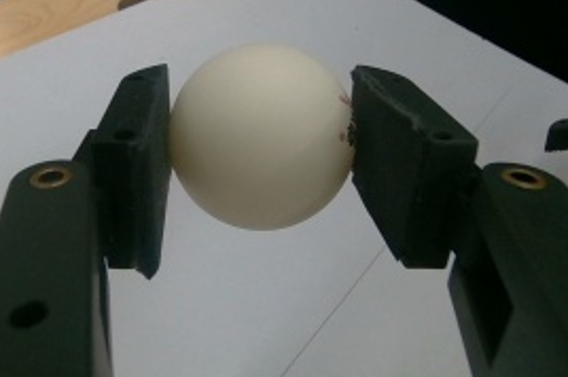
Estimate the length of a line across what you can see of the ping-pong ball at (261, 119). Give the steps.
True span: about 4.4 cm
Endpoints: (261, 45), (261, 227)
Span in the image = 227 - 45 = 182 px
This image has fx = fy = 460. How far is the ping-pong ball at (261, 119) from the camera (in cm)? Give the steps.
Distance = focal length * true span / span in the image = 460 * 4.4 / 182 = 11.1 cm
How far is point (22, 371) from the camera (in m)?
0.05
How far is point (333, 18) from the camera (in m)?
0.48
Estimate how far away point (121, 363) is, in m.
0.23
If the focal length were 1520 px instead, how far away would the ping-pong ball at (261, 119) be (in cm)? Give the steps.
Distance = focal length * true span / span in the image = 1520 * 4.4 / 182 = 36.7 cm
